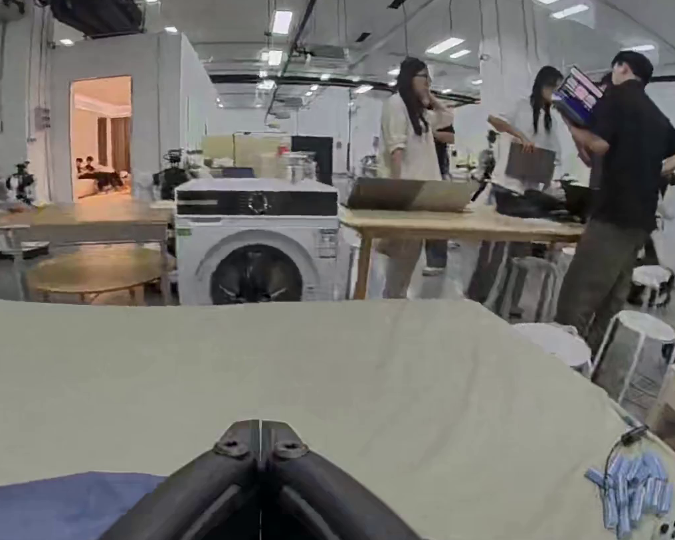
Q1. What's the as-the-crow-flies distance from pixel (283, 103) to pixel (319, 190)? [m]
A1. ~7.14 m

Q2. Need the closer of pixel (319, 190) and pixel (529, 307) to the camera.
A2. pixel (319, 190)

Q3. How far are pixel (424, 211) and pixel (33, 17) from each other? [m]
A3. ~6.33 m

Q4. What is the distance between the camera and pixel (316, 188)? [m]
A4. ~1.32 m

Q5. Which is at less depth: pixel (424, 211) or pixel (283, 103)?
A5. pixel (424, 211)

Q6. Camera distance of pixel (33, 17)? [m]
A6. ~3.55 m

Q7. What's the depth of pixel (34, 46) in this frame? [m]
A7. ~3.77 m

